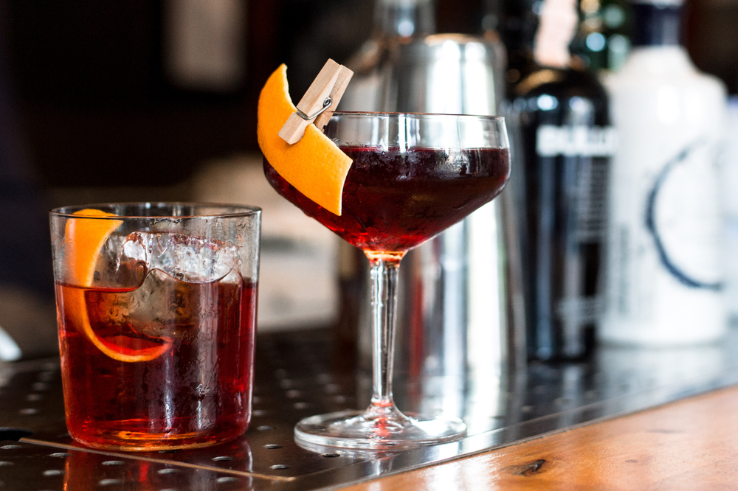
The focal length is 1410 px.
Comparing the coupe glass with the cocktail shaker located at 462,257, the object at greater depth is the cocktail shaker.
The true length of the coupe glass, not its pixel size, is fifteen centimetres.
The cocktail shaker located at 462,257 measures nine centimetres across.
Judging true size, the larger of the large ice cube located at 177,256 and the glass foot is the glass foot.
The span of the wooden clothespin along its longest direction is four centimetres.
